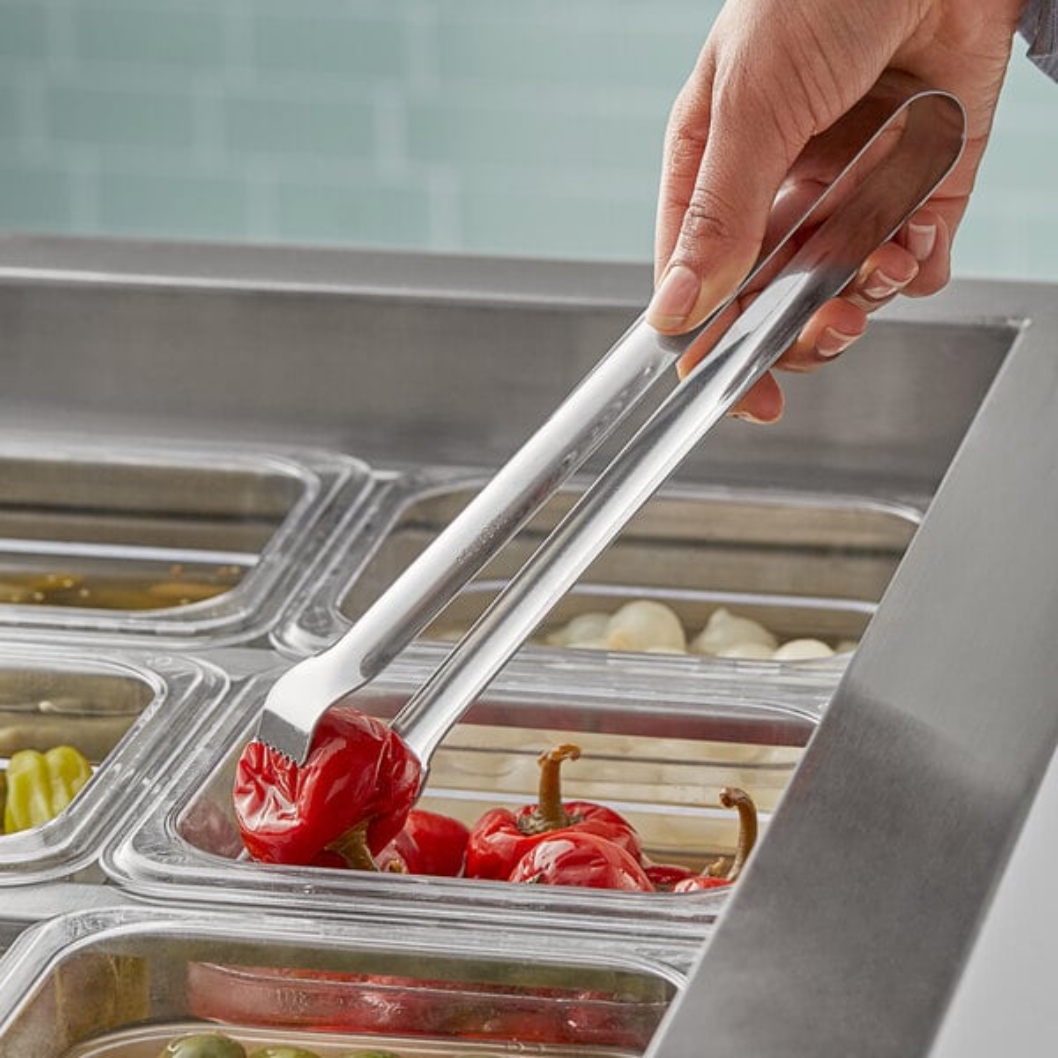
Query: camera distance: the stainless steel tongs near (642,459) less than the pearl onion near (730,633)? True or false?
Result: True.
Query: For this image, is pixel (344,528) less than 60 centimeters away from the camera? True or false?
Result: False.
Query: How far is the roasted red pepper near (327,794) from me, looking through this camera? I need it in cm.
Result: Approximately 72.2 centimeters.
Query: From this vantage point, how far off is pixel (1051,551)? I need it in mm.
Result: Approximately 687 millimeters.
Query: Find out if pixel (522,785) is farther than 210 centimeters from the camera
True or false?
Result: False.
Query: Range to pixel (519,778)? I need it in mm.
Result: Approximately 856 millimeters.
